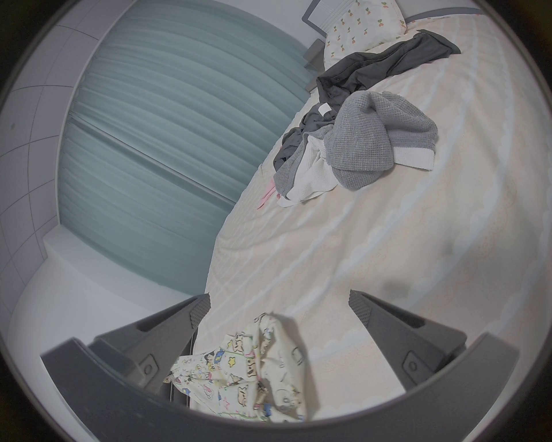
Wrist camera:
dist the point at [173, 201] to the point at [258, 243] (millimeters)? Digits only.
1356

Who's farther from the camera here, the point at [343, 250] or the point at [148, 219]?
point at [148, 219]

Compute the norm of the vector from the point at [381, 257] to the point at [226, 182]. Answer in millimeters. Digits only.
1419

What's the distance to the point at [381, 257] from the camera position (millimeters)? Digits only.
141

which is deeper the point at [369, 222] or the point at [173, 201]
point at [173, 201]

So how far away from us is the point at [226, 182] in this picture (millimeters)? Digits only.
1365

